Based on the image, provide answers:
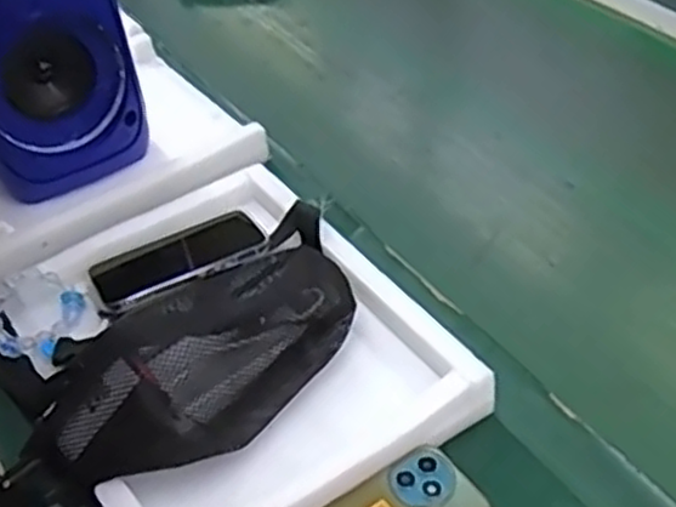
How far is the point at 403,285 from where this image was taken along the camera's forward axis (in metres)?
0.766

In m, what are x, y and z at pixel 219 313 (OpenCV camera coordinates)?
(-0.096, 0.049, 0.676)

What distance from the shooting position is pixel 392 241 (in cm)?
82.3

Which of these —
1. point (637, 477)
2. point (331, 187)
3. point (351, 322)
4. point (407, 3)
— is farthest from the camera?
point (407, 3)

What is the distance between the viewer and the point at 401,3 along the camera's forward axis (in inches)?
55.56

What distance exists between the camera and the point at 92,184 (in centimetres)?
87.3

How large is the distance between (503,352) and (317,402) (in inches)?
6.94

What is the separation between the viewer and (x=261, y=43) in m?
1.136

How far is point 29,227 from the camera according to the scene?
0.798 meters

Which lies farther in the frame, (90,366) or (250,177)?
(250,177)

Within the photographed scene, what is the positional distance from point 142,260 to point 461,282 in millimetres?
302

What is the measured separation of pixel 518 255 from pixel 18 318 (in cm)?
46.6

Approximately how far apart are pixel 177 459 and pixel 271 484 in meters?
0.073

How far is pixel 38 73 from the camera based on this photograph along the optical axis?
2.700 ft

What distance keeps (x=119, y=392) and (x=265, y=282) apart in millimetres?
175

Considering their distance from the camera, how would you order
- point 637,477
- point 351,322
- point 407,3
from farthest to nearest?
point 407,3
point 351,322
point 637,477

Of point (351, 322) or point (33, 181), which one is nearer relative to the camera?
point (351, 322)

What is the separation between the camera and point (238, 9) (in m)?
1.234

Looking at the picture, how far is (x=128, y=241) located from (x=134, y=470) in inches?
10.49

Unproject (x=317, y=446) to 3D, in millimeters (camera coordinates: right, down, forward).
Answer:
(-15, 140, 598)

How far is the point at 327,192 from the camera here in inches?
35.26

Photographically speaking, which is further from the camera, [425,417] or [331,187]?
[331,187]

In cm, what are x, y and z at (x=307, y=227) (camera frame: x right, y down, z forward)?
(-2.8, -2.4, 77.3)
